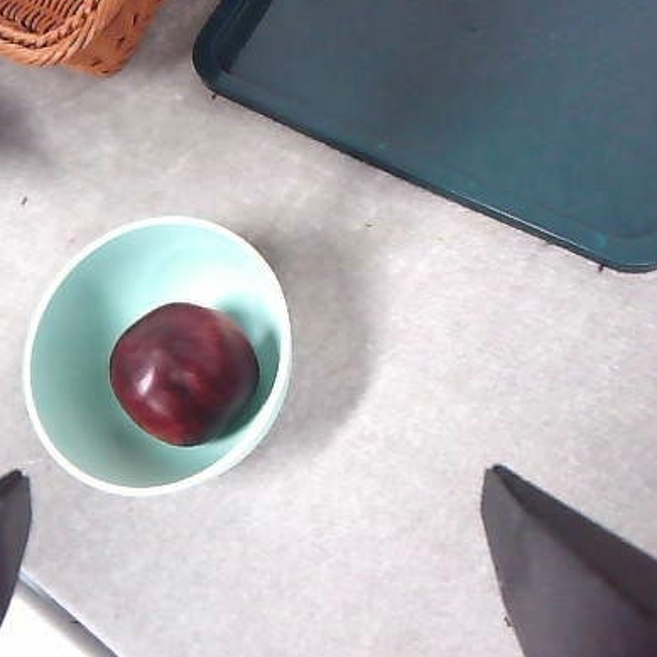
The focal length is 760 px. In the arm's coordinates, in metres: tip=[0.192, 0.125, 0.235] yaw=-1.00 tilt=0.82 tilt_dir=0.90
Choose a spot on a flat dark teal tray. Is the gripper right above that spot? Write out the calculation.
Flat dark teal tray: at (512, 59)
Going straight down, the gripper lands at: (429, 574)
Offset right in the image ≈ 0.059 m
Offset up in the image ≈ 0.231 m
Image right, in the arm's axes = (cos(yaw), sin(yaw)) = (cos(-1.00), sin(-1.00)) = (0.540, -0.841)
Image up, in the arm's axes = (-sin(yaw), cos(yaw)) = (0.841, 0.540)
Move = offset right * image right + offset up * image up = 0.059 * (0.540, -0.841) + 0.231 * (0.841, 0.540) = (0.226, 0.075) m
New position = tip + move = (0.192, 0.125) + (0.226, 0.075) = (0.418, 0.200) m
Distance to move = sqrt(0.226^2 + 0.075^2) = 0.238 m
Lined up (within 0.02 m)? 0.238 >= 0.02, so no
